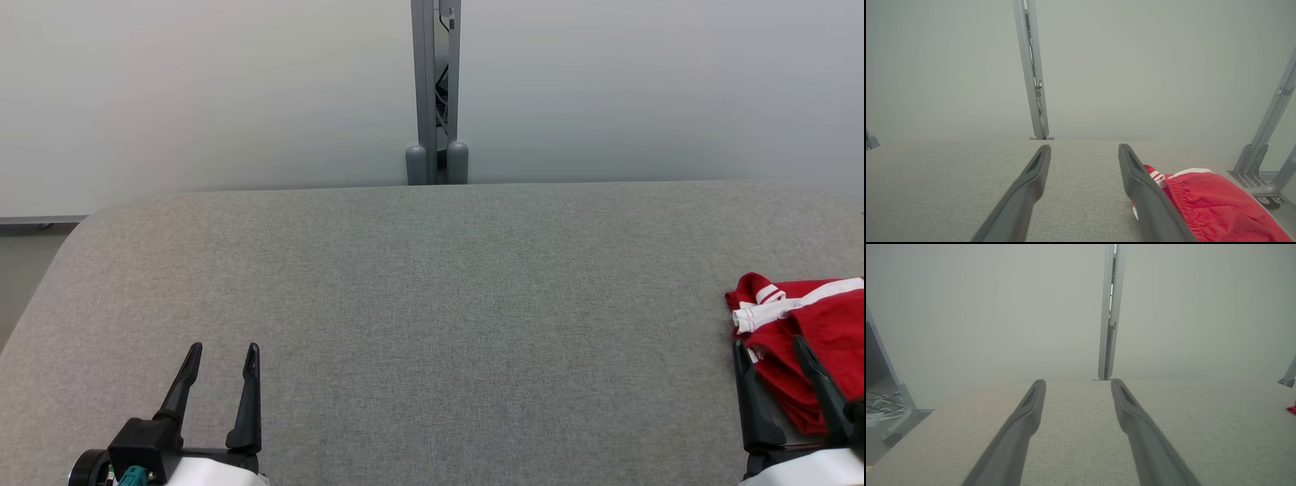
How far away from the viewer does pixel <1068, 145> sit?
[a] 24.8 cm
[b] 49.0 cm
[b] 49.0 cm
How far away from the viewer does pixel <1131, 12> sit?
[a] 89.5 cm
[b] 56.5 cm
[b] 56.5 cm
How far away from the viewer does pixel <1014, 173> sit?
[a] 14.1 cm
[b] 36.2 cm
[c] 22.6 cm
[d] 8.8 cm
[b] 36.2 cm
How far away from the viewer does pixel <1248, 221> sit?
[a] 31.2 cm
[b] 7.0 cm
[c] 11.5 cm
[d] 19.0 cm
[d] 19.0 cm
How far away from the viewer does the gathered waistband at pixel <1180, 199> sit?
[a] 10.4 cm
[b] 49.7 cm
[c] 4.7 cm
[d] 22.7 cm
[d] 22.7 cm
How far away from the viewer does pixel <1057, 209> sit?
[a] 3.4 cm
[b] 6.8 cm
[c] 27.7 cm
[d] 13.7 cm
[c] 27.7 cm
Tell me how far it is between pixel <1057, 209> and the gathered waistband at pixel <1180, 199>.
[a] 18.8 cm
[b] 8.6 cm
[a] 18.8 cm
